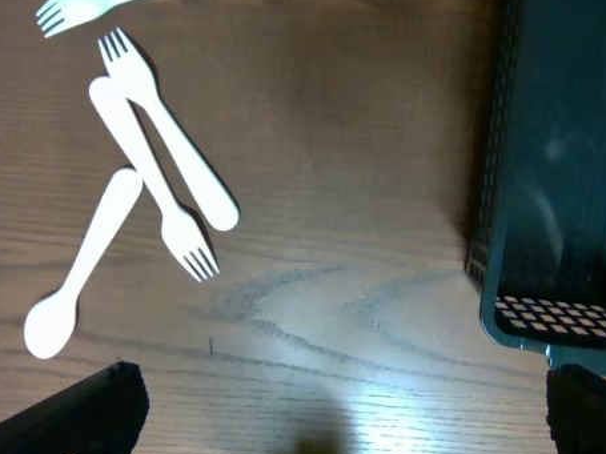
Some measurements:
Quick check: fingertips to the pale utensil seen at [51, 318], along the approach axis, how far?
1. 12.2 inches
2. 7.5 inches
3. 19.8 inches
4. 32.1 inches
2.
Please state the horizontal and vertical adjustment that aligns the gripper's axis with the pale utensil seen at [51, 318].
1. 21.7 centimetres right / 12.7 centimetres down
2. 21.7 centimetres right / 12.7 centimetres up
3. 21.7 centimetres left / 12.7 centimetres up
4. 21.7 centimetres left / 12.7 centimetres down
4.
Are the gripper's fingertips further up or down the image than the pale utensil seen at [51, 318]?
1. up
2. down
2.
